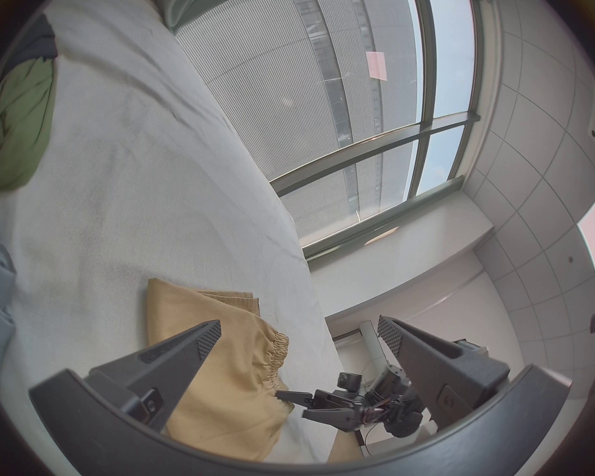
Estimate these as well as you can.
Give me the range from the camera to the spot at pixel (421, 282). 2.20 m
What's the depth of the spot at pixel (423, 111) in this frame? 1.14 m
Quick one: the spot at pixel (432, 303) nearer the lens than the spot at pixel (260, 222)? No
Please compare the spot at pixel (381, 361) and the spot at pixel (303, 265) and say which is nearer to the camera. The spot at pixel (303, 265)
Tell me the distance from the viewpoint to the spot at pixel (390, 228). 2.05 m
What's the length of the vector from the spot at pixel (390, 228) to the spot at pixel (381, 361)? 1.81 m
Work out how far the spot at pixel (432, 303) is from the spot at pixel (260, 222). 2.80 m
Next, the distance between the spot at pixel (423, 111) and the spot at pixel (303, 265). 1.84 m
